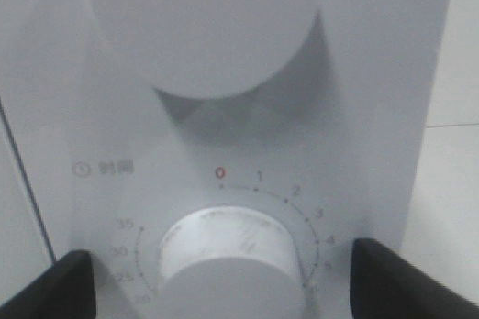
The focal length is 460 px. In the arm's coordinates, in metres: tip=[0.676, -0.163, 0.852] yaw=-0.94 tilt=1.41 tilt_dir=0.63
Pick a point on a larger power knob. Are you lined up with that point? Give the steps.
Larger power knob: pixel (202, 17)
Going straight down, the gripper lands at: (216, 276)
Offset right in the image ≈ -0.004 m
Offset up in the image ≈ -0.013 m (measured parallel to the ground, though from here the point appears above the landing spot)
Image right, in the arm's axes = (cos(yaw), sin(yaw)) = (cos(-0.94), sin(-0.94)) = (0.590, -0.808)
Image up, in the arm's axes = (-sin(yaw), cos(yaw)) = (0.808, 0.590)
Move = offset right × image right + offset up × image up = -0.004 × (0.590, -0.808) + (-0.013) × (0.808, 0.590) = (-0.013, -0.004) m
New position = tip + move = (0.676, -0.163) + (-0.013, -0.004) = (0.663, -0.167) m
Length of the move = √((-0.013)² + (-0.004)²) = 0.014 m
Lined up (within 0.02 m)? 0.014 < 0.02, so yes
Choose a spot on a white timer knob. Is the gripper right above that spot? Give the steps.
White timer knob: pixel (229, 284)
Going straight down, the gripper lands at: (216, 276)
Offset right in the image ≈ 0.003 m
Offset up in the image ≈ -0.012 m
Image right, in the arm's axes = (cos(yaw), sin(yaw)) = (cos(-0.94), sin(-0.94)) = (0.590, -0.808)
Image up, in the arm's axes = (-sin(yaw), cos(yaw)) = (0.808, 0.590)
Move = offset right × image right + offset up × image up = 0.003 × (0.590, -0.808) + (-0.012) × (0.808, 0.590) = (-0.008, -0.010) m
New position = tip + move = (0.676, -0.163) + (-0.008, -0.010) = (0.668, -0.173) m
Length of the move = √((-0.008)² + (-0.010)²) = 0.013 m
Lined up (within 0.02 m)? 0.013 < 0.02, so yes
